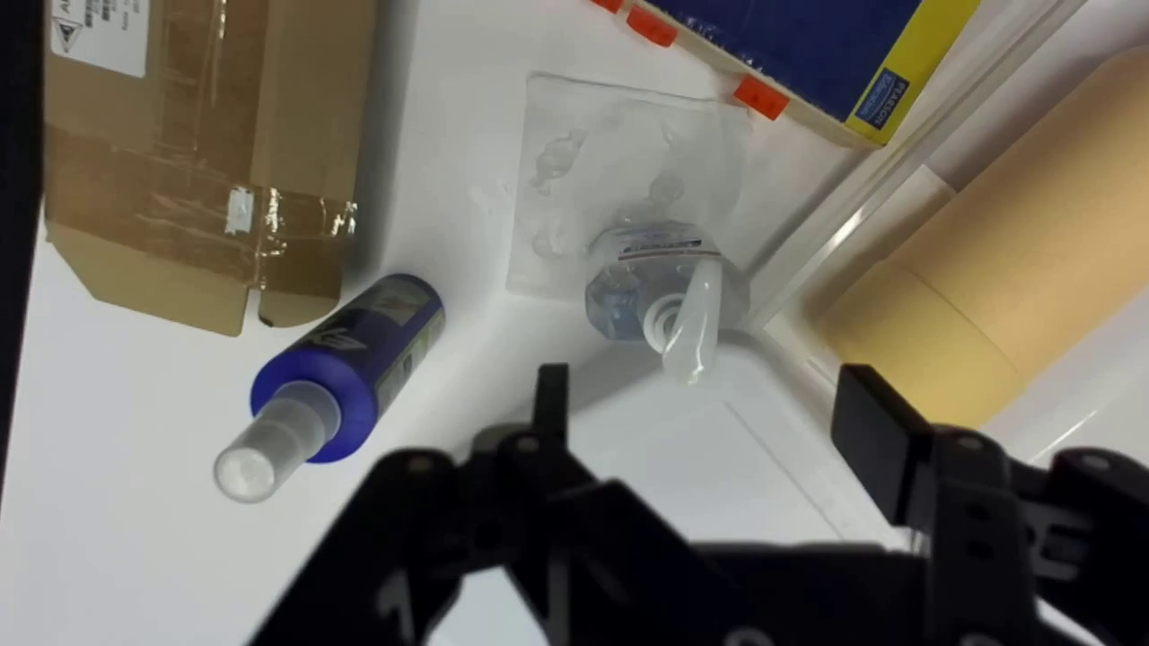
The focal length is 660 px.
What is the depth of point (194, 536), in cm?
44.7
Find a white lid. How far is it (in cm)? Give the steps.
Location: (293, 427)
Edges: (224, 493), (327, 391)
Span in pixels = √((327 - 224)² + (493 - 391)²) = 145 px
Physical span ≈ 5.1 cm
Distance = focal length · physical span / span in pixels = 660 · 5.1 / 145 = 23.2 cm
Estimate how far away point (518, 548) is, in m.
0.119
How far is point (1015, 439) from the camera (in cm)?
40.0
